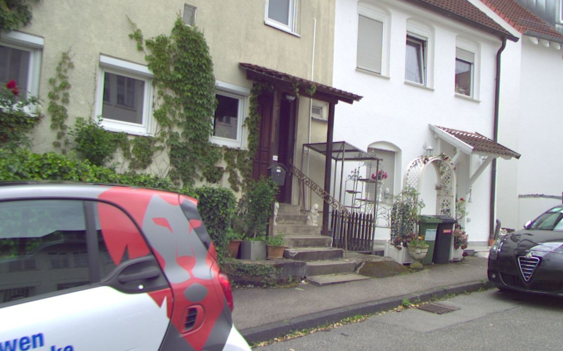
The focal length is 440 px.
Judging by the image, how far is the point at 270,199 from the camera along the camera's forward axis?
865cm

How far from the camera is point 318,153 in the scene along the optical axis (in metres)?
9.43

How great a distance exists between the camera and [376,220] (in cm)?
924

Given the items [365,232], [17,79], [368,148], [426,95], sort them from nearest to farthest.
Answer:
[17,79] → [365,232] → [368,148] → [426,95]

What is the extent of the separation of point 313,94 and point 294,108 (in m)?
1.17

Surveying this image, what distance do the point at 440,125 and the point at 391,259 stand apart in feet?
14.9

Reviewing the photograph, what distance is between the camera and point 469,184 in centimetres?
1190

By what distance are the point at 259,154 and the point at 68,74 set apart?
372cm

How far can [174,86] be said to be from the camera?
743 centimetres

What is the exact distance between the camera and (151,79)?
734cm

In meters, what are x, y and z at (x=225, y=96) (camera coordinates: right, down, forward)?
(-1.21, -1.63, 9.59)

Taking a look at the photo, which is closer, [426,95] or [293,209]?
[293,209]

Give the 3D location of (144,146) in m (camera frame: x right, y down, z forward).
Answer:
(-2.18, -0.44, 7.04)

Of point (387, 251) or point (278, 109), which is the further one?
point (387, 251)

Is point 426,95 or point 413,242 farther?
point 426,95

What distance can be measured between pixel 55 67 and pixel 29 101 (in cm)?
110

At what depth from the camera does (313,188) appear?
365 inches

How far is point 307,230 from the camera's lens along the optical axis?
26.0ft

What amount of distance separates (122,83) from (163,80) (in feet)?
10.00

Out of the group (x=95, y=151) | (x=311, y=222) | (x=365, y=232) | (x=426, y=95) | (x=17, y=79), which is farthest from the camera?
(x=426, y=95)

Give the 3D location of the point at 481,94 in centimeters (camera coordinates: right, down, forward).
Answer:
(552, -215, 1235)

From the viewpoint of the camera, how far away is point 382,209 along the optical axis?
10098mm

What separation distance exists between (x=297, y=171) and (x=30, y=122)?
4.89 m
